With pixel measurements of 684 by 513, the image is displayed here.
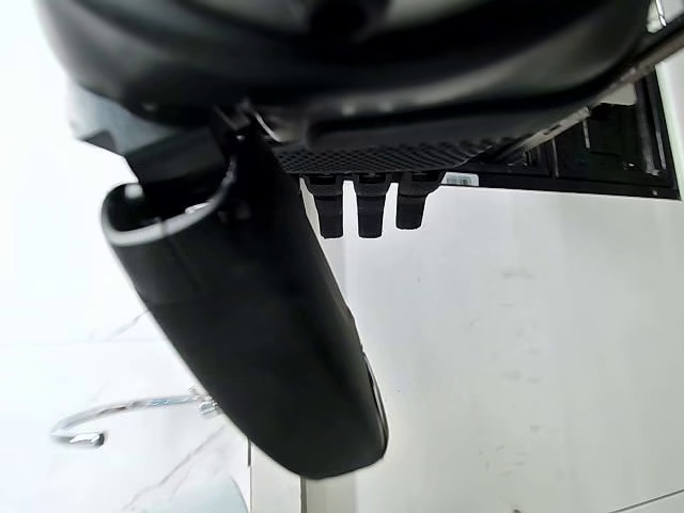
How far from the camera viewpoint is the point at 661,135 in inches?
20.38

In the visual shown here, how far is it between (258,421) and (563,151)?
54.0 cm

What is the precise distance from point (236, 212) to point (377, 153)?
1.67 inches

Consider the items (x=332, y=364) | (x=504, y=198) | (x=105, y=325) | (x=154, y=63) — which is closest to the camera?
(x=154, y=63)

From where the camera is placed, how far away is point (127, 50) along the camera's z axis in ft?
0.137

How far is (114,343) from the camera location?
21.78 inches

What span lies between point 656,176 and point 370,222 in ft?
1.915

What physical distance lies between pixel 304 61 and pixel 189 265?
34 millimetres

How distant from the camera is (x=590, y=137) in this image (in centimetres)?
47.3

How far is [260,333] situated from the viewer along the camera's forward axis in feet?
0.187

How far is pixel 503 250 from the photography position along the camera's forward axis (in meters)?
0.400

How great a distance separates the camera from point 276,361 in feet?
0.198

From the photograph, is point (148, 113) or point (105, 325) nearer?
point (148, 113)

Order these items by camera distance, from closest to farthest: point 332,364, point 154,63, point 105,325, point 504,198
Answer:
point 154,63 → point 332,364 → point 504,198 → point 105,325

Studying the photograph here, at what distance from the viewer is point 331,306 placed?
6.7 centimetres

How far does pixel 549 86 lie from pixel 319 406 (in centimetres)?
7.4

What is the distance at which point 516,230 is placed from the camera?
1.345 ft

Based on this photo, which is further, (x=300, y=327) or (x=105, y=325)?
(x=105, y=325)

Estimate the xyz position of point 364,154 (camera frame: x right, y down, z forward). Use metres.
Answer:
(0.004, -0.027, 0.079)

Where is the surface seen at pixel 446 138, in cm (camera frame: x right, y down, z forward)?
(1.9, -2.5, 6.3)

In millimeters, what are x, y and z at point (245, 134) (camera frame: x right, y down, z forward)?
(-17, -21, 53)

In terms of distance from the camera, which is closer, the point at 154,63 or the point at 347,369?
the point at 154,63

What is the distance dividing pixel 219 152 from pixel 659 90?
78.8cm
